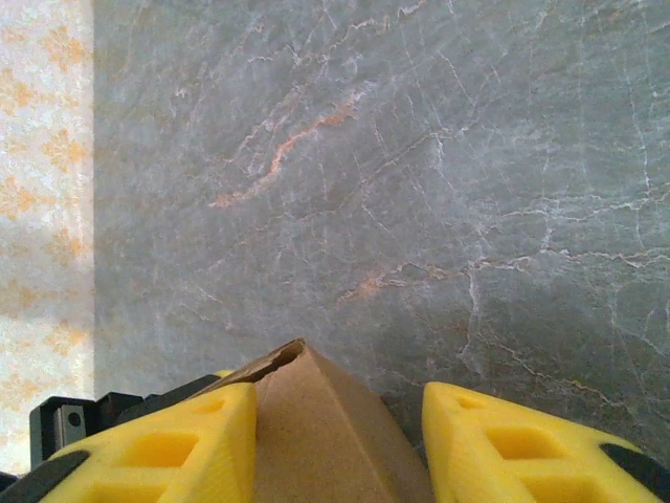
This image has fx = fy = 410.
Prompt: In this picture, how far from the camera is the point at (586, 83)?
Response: Roughly 5.8 inches

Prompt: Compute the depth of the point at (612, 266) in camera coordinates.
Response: Roughly 5.6 inches

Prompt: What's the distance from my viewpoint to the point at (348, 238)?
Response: Roughly 9.2 inches

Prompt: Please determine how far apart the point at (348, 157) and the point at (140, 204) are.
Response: Roughly 13.0 inches

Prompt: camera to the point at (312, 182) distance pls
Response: Roughly 10.0 inches

